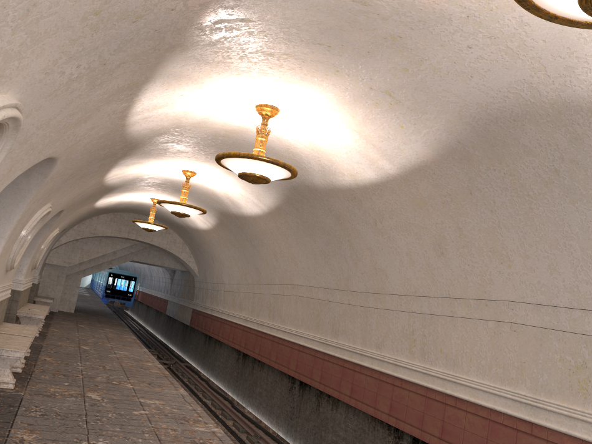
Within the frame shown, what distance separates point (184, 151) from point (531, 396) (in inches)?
253

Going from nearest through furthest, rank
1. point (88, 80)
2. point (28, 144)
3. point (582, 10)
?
point (582, 10) → point (88, 80) → point (28, 144)

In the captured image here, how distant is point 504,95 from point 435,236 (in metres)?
2.59

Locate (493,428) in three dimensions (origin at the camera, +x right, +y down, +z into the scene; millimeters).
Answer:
(2185, 2293, 6133)

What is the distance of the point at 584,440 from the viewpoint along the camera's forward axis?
5.09m

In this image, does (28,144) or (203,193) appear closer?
(28,144)

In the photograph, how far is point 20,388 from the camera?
7321 millimetres

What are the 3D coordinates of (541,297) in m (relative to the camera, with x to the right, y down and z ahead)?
(2.50, 0.77, 5.66)

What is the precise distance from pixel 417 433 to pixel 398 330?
147cm

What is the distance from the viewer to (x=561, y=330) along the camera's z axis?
5415 mm

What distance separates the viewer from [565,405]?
5341 millimetres

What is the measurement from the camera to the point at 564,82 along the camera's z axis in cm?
422

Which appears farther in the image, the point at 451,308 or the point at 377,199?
the point at 377,199

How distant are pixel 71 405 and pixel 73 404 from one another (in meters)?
0.06

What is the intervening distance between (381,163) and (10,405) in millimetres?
5269

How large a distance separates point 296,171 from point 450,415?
3544 millimetres

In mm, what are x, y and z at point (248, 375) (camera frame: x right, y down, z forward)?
(-1218, 3951, 14150)

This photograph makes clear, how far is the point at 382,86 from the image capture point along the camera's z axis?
17.9 ft

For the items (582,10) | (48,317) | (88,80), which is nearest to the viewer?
(582,10)

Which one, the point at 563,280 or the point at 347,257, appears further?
the point at 347,257

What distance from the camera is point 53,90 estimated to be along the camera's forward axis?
387cm

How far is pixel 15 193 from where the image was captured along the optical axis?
6906 millimetres

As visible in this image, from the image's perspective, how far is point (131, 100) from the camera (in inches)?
221
